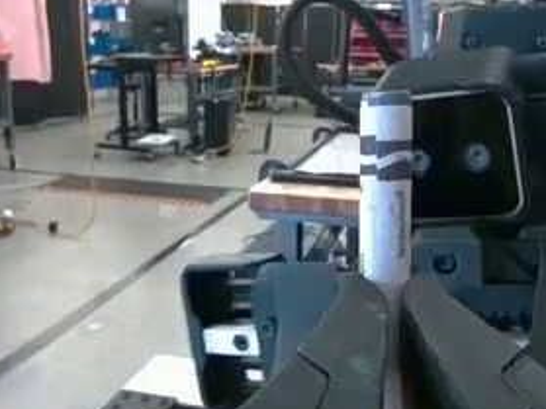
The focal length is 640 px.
Input: How much further away from here is point column 196, row 147 than the grey crayon at pixel column 384, row 214? Answer in m. Format: JSON
Output: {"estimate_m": 5.86}
Input: Can you tell if point column 259, row 139 is more than 11 metres away from the camera? Format: JSON
Output: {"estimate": false}
Input: What's the range from the camera to point column 494, row 400? Answer in m. Format: JSON
Output: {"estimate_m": 0.06}
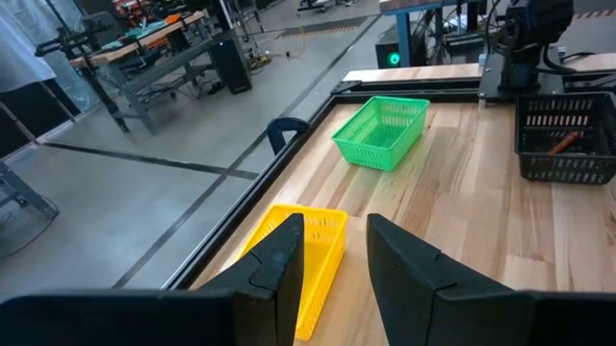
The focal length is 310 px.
Input: How much further away from here is point column 452, row 21 than point column 551, row 25? Answer in m. Format: JSON
Output: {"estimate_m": 2.34}
Input: Can you tell if the orange crayon at pixel column 563, row 143 is more than 1 metre away from the camera? Format: JSON
Output: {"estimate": false}
Input: What's the range from the camera to point column 37, row 232? Answer in m. Format: JSON
Output: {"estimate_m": 2.37}
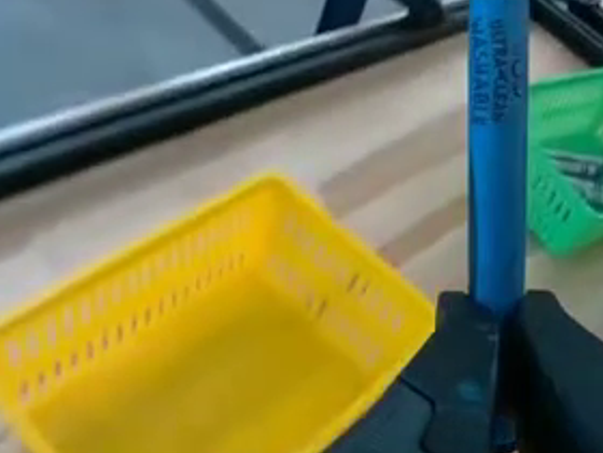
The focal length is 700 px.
Input: How much further away from here is point column 1, row 42 than the blue crayon at pixel column 494, row 74? Answer in m. Format: JSON
Output: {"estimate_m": 1.64}
Input: Can you tell if point column 289, row 395 is more than 0.58 metres away from the camera? Format: JSON
Output: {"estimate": false}
Input: What's the range from the camera to point column 470, row 309? Answer in m. Format: JSON
Output: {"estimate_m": 0.09}
